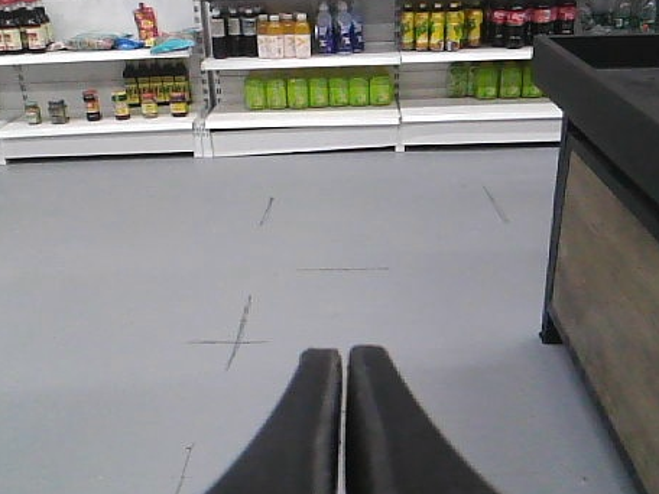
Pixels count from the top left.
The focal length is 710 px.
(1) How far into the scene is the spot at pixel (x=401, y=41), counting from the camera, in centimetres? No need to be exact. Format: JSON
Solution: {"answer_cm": 322}
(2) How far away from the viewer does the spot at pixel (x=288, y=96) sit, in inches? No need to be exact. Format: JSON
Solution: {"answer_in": 130}
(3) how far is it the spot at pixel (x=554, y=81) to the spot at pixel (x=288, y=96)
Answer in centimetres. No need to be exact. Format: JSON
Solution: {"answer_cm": 203}
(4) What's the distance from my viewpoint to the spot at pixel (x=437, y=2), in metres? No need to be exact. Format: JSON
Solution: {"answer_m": 3.18}
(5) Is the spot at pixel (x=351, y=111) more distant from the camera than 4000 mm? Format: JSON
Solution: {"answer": false}
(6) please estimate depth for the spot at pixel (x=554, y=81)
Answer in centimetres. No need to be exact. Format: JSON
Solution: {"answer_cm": 140}
